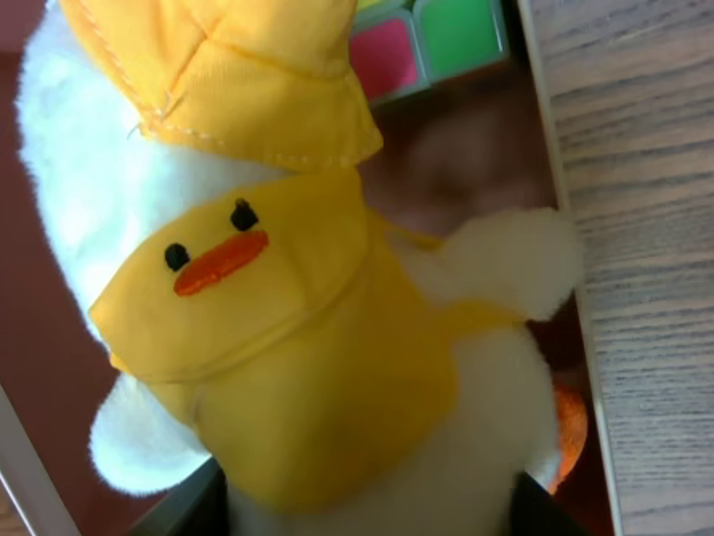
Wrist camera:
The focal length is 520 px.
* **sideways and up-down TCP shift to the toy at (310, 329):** 1 centimeter left and 4 centimeters up
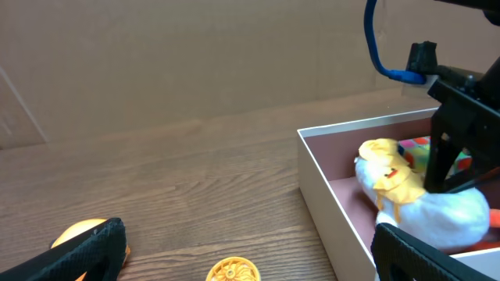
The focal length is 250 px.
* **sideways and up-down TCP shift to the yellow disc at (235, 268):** 1 centimeter left and 14 centimeters down
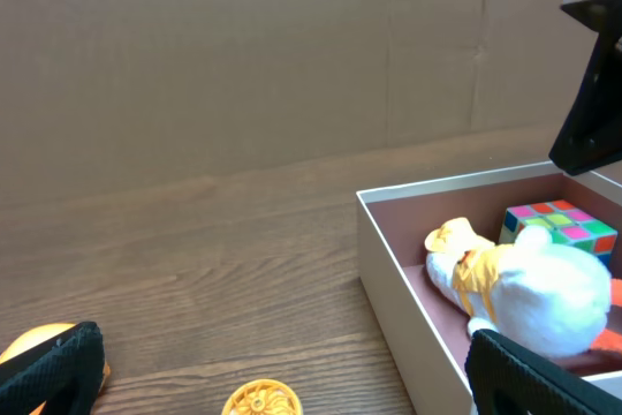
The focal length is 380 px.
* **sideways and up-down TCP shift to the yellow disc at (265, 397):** 1 centimeter left and 14 centimeters down
